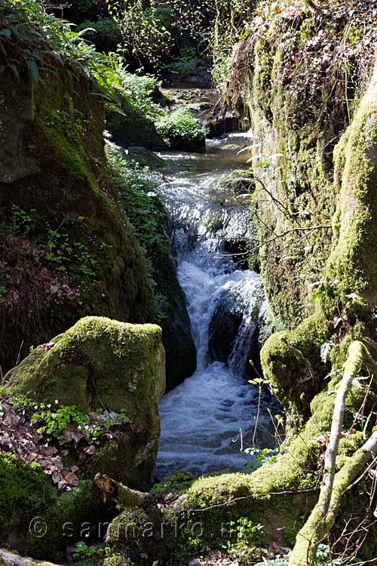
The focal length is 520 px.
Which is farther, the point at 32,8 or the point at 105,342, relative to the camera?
the point at 32,8

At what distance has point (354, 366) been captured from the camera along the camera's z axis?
3.95 metres

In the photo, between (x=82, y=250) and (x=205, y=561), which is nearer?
(x=205, y=561)

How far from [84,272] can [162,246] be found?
2.97 m

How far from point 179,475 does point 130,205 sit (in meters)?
5.95

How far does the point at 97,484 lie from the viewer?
3889mm

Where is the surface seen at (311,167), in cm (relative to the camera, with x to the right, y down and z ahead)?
(147, -138, 622)

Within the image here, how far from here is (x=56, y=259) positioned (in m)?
6.61

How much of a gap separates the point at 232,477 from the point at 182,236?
7.55 meters

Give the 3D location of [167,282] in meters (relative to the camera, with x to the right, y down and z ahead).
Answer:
(-0.38, -0.01, 9.44)

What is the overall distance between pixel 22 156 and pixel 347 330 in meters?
4.74

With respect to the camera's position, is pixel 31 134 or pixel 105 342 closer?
pixel 105 342

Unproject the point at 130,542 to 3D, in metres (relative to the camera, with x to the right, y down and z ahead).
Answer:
(-0.41, 1.84, 3.67)

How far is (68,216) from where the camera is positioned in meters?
7.01

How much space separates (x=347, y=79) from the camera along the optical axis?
5.57 m

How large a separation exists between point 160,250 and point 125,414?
517cm

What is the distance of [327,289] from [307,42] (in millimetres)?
3271

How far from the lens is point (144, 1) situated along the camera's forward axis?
843 inches

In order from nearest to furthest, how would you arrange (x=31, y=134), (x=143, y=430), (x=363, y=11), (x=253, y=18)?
(x=143, y=430) < (x=363, y=11) < (x=31, y=134) < (x=253, y=18)

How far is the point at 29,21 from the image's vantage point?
7086mm

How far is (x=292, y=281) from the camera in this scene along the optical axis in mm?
6938

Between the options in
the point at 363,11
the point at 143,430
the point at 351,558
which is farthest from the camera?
the point at 363,11

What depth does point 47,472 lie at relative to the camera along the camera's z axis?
400 cm
